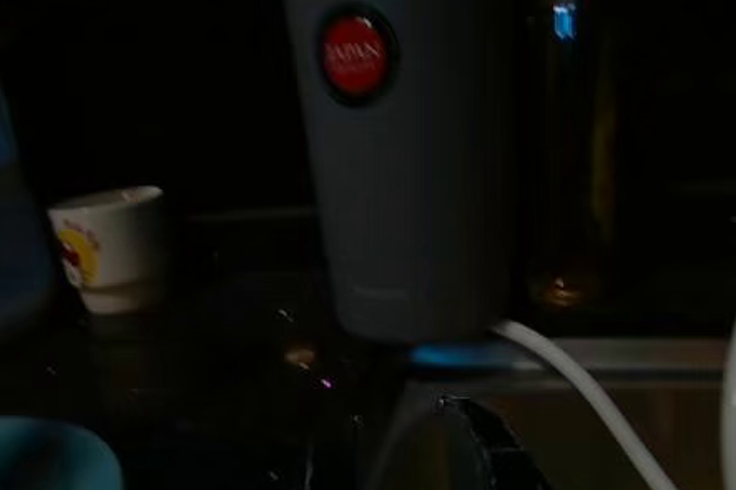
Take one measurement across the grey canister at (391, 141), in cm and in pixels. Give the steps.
True size ~ 11.1 cm
Edges: (308, 141), (514, 141)
Size in pixels = 514 - 308 = 206 px
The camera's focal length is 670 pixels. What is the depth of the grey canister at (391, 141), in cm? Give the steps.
Distance from the camera = focal length * true size / size in pixels = 670 * 11.1 / 206 = 36.1 cm
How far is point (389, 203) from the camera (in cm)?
35.1
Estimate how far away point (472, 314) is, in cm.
37.6
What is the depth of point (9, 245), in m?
0.49
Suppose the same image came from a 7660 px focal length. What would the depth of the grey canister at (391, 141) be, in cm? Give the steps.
Distance from the camera = focal length * true size / size in pixels = 7660 * 11.1 / 206 = 412.7 cm
